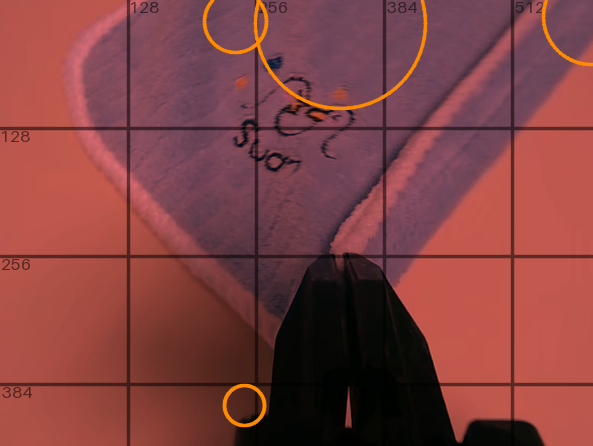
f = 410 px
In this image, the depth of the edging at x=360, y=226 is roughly 0.14 metres.
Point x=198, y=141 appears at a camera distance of 0.16 metres.
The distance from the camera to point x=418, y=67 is 0.16 metres.
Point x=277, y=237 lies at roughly 0.14 metres from the camera.
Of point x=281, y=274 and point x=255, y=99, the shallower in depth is point x=281, y=274.
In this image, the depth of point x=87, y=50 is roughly 0.19 metres.
